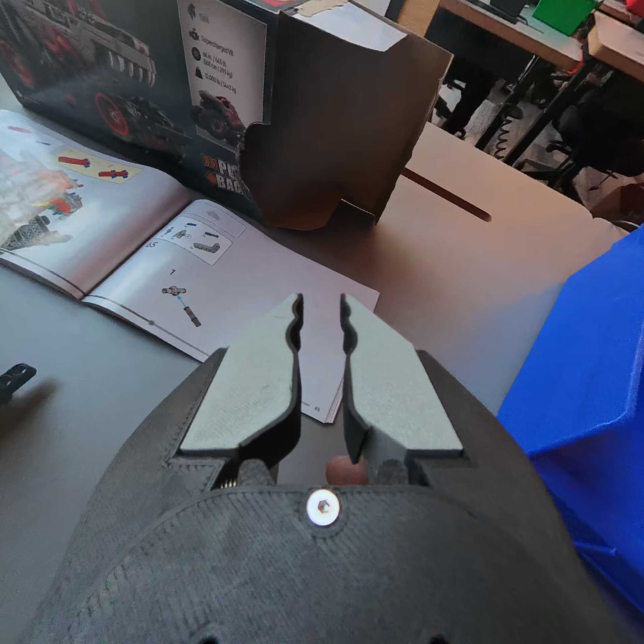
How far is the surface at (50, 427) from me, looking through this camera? about 0.153m
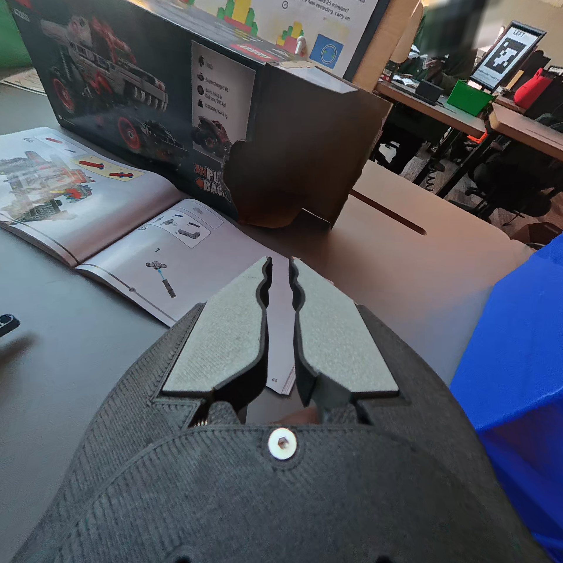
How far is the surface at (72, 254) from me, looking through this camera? about 0.184m
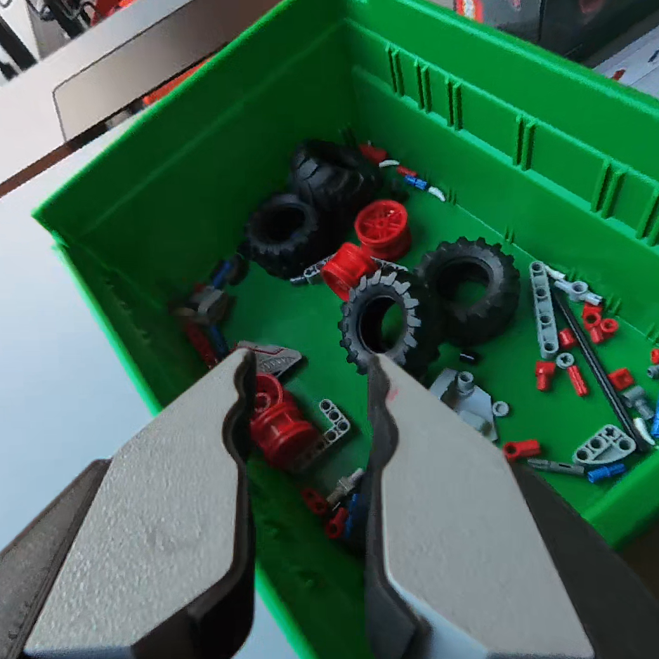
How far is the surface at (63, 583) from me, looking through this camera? about 0.066m
